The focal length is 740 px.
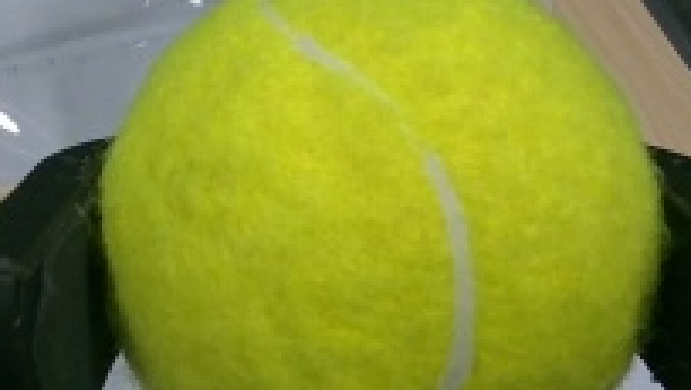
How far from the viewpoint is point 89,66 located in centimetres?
38.0

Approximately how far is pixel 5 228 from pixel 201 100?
0.024m

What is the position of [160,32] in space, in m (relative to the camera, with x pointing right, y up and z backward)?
(-0.102, 0.090, -0.395)

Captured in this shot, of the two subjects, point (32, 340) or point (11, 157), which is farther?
point (11, 157)

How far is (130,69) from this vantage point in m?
0.384

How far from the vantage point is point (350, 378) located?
0.069 metres

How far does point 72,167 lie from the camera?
3.55 inches

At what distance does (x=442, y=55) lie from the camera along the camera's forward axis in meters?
0.074

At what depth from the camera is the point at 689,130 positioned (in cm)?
46.0

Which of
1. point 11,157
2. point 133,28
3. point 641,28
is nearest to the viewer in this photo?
point 11,157

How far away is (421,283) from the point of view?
0.068m

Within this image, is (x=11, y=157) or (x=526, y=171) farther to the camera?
(x=11, y=157)

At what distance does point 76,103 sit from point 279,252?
1.096 feet

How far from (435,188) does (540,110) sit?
15 mm

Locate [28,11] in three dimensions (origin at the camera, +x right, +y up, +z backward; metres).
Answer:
(-0.170, 0.098, -0.380)

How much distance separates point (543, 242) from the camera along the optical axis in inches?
2.78

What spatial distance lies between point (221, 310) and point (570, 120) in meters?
0.039

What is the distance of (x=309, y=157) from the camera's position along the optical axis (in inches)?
2.72

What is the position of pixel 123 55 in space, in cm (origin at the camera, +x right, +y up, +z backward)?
(-12.0, 7.5, -38.6)

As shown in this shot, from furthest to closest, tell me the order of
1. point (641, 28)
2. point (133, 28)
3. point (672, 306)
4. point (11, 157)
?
point (641, 28)
point (133, 28)
point (11, 157)
point (672, 306)

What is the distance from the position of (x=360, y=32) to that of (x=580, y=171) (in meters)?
0.026

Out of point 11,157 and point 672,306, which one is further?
point 11,157
